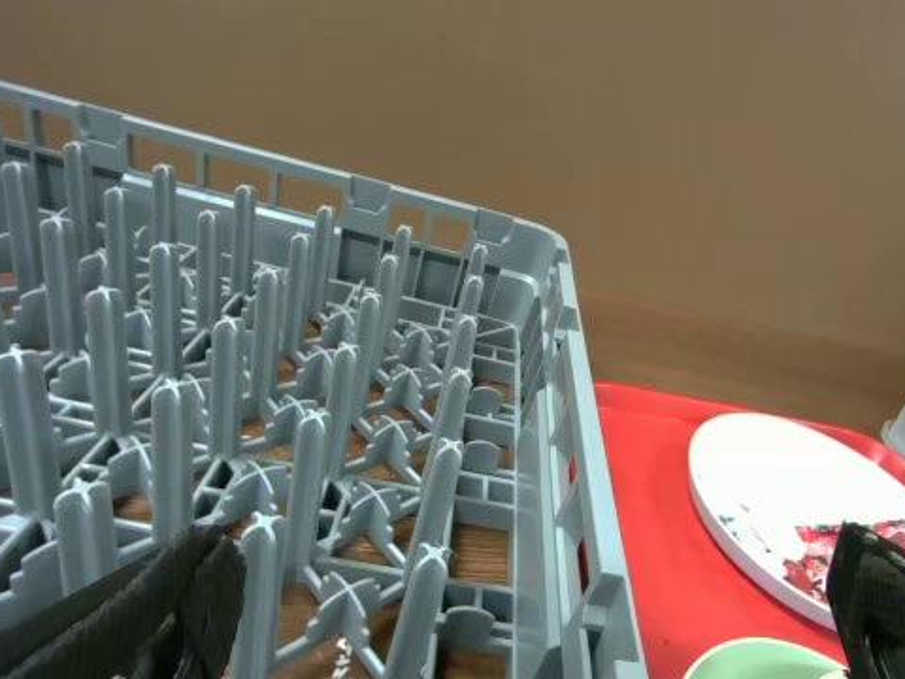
How far are the tips of the gripper jaws from the plate at pixel (x=819, y=510)? roughly 364 mm
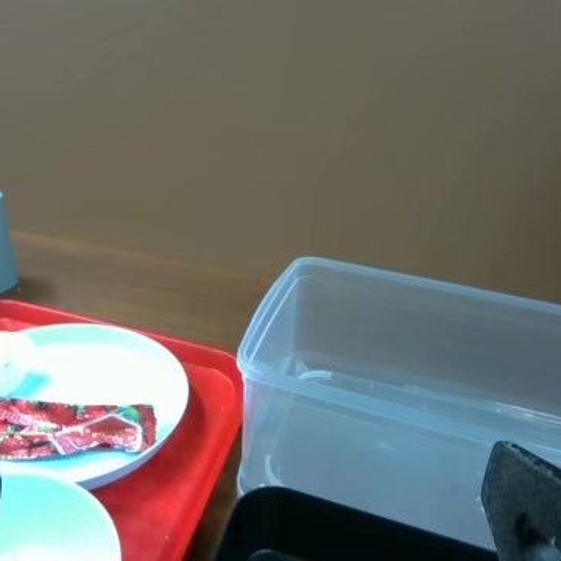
How far are the tips of the gripper jaws from the plate at pixel (x=52, y=396)? roughly 326 mm
